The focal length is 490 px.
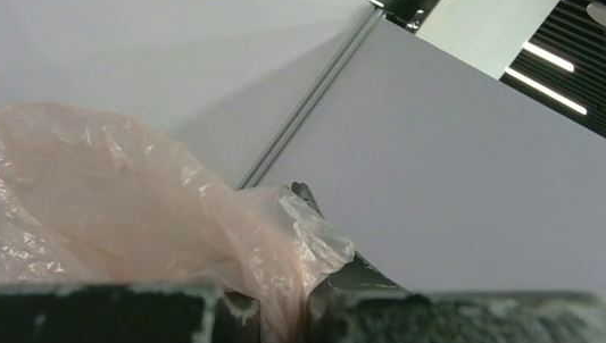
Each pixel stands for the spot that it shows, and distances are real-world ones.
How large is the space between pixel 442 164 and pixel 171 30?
1.820 ft

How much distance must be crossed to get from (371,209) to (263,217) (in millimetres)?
900

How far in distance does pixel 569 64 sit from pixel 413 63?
283.0cm

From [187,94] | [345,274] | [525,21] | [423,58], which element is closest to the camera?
[345,274]

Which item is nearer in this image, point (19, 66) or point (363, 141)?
point (19, 66)

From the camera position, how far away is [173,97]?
2.910ft

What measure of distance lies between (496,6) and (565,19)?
4.340 ft

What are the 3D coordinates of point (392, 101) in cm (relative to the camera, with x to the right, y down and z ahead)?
(18.7, -14.8, 102.4)

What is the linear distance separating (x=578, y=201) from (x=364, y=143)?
406 millimetres

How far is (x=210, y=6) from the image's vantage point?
824mm

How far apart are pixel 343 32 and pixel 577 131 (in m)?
0.51

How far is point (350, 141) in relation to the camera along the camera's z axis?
1.05 metres

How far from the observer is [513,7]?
199.7 cm

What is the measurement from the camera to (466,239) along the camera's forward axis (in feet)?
2.94

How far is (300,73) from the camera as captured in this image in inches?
42.21

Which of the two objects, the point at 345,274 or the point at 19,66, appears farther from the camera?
the point at 19,66

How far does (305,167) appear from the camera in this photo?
109.8 centimetres

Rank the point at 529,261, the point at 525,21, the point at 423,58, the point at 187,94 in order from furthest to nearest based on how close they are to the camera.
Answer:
the point at 525,21 → the point at 423,58 → the point at 187,94 → the point at 529,261

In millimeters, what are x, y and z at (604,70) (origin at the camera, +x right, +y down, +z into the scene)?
(1909, -640, 3080)

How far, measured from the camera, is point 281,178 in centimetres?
112.1

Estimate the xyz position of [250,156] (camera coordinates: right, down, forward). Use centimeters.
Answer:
(-12.0, -3.7, 112.1)

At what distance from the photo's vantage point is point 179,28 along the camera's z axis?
81.1 cm

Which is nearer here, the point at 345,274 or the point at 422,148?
the point at 345,274
